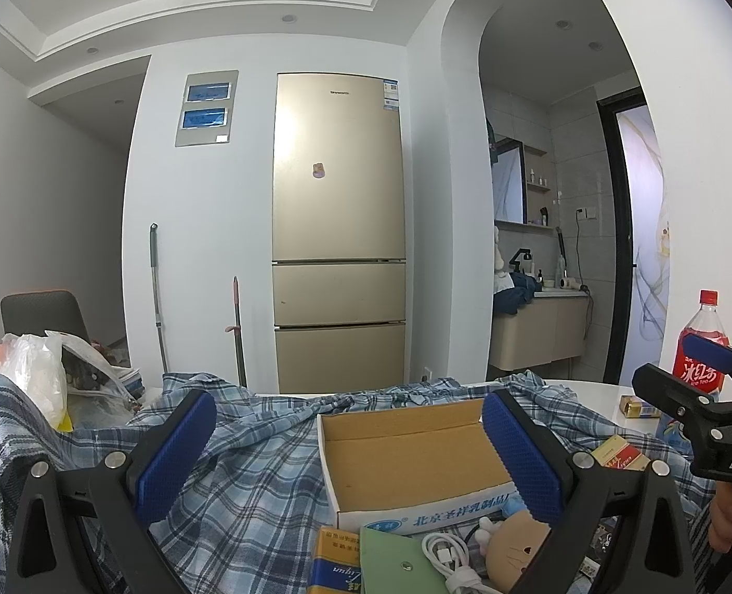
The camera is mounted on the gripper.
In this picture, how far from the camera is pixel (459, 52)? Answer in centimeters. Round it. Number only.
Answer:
128
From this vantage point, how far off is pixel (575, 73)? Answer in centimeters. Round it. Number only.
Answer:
143
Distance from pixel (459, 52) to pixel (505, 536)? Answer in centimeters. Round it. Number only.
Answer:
189
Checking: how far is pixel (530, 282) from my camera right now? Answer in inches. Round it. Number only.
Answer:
58
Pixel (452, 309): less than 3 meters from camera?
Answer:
yes
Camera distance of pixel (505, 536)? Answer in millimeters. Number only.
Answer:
170
